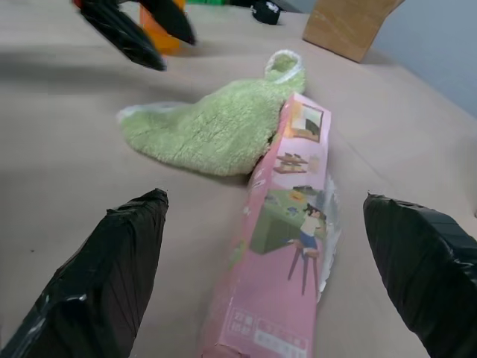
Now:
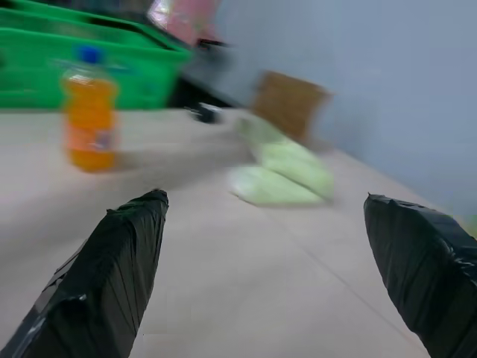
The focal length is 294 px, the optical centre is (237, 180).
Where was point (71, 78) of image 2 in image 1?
out of view
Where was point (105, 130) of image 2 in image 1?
hidden
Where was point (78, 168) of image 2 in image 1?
hidden
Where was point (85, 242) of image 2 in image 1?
on the gripper
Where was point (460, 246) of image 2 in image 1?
on the gripper
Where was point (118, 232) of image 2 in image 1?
on the gripper
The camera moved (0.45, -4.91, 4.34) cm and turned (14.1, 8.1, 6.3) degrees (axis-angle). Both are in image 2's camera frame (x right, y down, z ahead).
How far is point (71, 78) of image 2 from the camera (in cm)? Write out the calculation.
In image 1: out of view, so can't triangulate
Estimated depth ≈ 34.5 cm
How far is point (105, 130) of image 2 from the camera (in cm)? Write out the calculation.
In image 1: hidden, so can't triangulate
Estimated depth ≈ 38.0 cm
